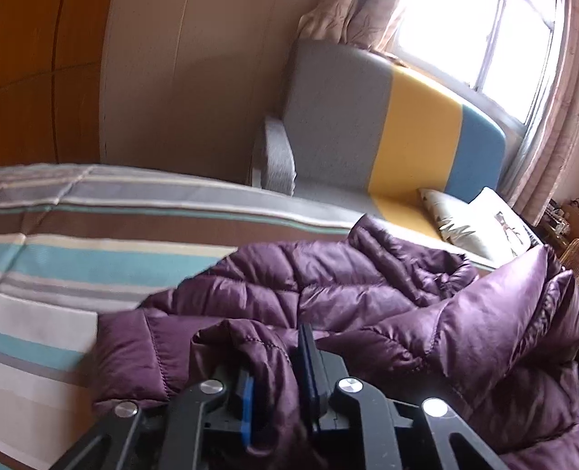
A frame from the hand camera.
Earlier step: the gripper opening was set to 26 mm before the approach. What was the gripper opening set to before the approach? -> The gripper opening was set to 26 mm.
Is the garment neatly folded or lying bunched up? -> Bunched up
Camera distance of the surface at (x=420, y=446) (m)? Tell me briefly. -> Roughly 0.052 m from the viewpoint.
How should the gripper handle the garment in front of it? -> Pinch the fabric gently, lift slowly
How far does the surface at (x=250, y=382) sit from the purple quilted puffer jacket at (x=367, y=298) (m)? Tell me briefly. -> About 0.141 m.
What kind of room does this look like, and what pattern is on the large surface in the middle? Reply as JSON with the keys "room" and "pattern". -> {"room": "bedroom", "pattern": "stripes"}
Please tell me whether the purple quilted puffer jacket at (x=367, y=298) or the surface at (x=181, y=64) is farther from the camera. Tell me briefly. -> The surface at (x=181, y=64).
